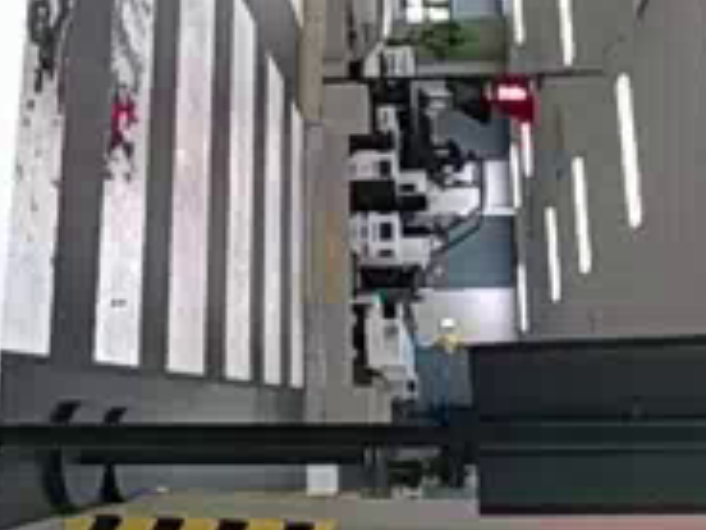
3D dist the point at (301, 343) to the point at (354, 113): 2.12 m
3D dist the point at (235, 40) to the point at (473, 309): 5.74 m
3D dist the point at (646, 147) to the point at (466, 201): 3.30 m
more distant of the point at (542, 447) / the point at (301, 343): The point at (301, 343)
the point at (473, 309) distance to camera: 9.73 m
nearer the camera, the point at (646, 147) or the point at (354, 113): The point at (646, 147)
farther one between the point at (235, 40) and the point at (466, 201): The point at (466, 201)
